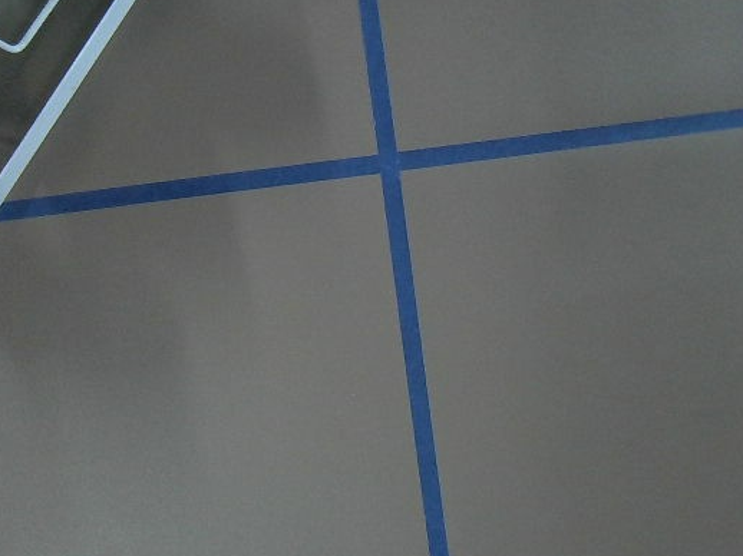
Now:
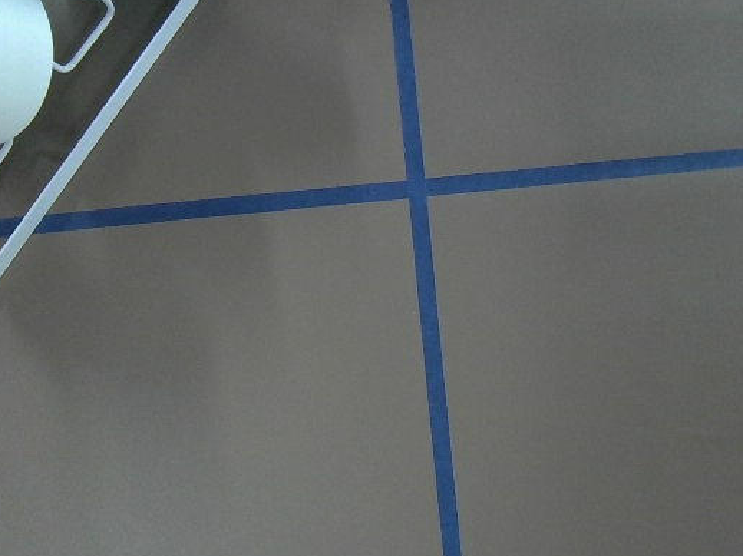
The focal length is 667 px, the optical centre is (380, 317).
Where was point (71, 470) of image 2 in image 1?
[41, 466]
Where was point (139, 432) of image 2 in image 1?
[110, 424]
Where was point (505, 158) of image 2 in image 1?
[480, 128]
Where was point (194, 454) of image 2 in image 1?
[167, 446]
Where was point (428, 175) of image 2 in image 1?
[400, 148]
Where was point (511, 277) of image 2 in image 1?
[489, 252]
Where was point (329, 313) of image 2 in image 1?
[301, 295]
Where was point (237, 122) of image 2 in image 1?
[199, 99]
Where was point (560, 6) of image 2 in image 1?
out of view
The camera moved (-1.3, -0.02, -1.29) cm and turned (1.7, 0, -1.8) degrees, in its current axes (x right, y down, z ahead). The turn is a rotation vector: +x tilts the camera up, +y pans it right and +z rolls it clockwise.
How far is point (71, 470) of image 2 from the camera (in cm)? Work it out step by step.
Same point in image 1: (41, 466)
Lens distortion: small
Corrected for the turn = (41, 466) rotated by (-1.7, 0, 1.8) degrees = (34, 476)
Shift in x = 34 - 71 = -37 px
Pixels from centre = 34 - 380 = -346 px
Depth = (focal length × move right - pixels from centre × move ahead) / shift = (667 × (-1.3) - (-346) × (-1.29)) / (-37) = (-867.1 - 446.34) / (-37) = -1313.44 / (-37) = 35.5 cm
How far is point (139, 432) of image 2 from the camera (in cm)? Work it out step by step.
Same point in image 1: (110, 424)
Lens distortion: small
Corrected for the turn = (110, 424) rotated by (-1.7, 0, 1.8) degrees = (105, 436)
Shift in x = 105 - 139 = -34 px
Pixels from centre = 105 - 380 = -275 px
Depth = (focal length × move right - pixels from centre × move ahead) / shift = (667 × (-1.3) - (-275) × (-1.29)) / (-34) = (-867.1 - 354.75) / (-34) = -1221.85 / (-34) = 35.9 cm
